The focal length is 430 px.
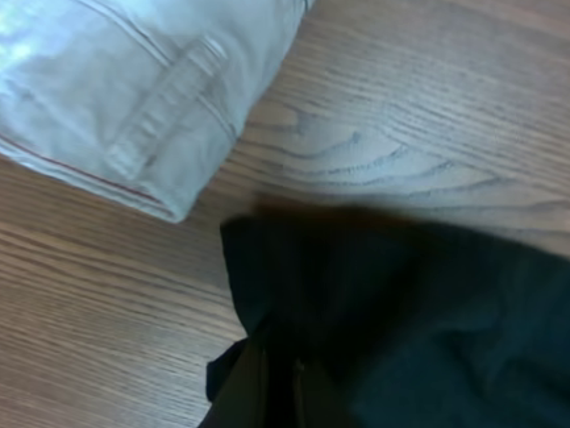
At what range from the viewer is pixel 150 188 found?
0.14 meters

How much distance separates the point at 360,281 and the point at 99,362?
0.608ft

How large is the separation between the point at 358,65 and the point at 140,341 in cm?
22.9

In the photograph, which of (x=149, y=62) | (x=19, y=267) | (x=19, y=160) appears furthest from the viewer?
(x=19, y=267)

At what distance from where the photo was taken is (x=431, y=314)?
0.27 meters

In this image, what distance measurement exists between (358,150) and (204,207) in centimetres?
10.4

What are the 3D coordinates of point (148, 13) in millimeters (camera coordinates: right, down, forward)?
(-46, -67, 141)

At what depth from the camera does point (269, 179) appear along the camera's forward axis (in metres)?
0.27

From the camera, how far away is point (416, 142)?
26.7cm

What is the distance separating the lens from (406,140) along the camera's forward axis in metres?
0.27

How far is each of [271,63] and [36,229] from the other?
0.665 ft

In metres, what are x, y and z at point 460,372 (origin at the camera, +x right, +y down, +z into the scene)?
(0.117, 0.105, 0.284)

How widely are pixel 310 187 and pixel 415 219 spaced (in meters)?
0.07

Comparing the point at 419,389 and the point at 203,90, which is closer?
the point at 203,90

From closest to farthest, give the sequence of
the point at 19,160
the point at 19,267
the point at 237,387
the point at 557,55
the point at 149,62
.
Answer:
the point at 237,387 → the point at 149,62 → the point at 19,160 → the point at 557,55 → the point at 19,267

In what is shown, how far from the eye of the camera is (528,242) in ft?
0.91

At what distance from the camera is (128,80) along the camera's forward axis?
0.14 metres

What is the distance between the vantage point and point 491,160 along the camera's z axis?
0.27 m

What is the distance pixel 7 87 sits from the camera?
7.45 inches

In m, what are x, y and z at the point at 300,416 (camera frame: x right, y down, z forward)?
(0.002, 0.030, 0.064)

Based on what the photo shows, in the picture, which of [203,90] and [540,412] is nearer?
[203,90]

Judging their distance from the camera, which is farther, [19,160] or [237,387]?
[19,160]

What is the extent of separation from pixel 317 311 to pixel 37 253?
0.611ft
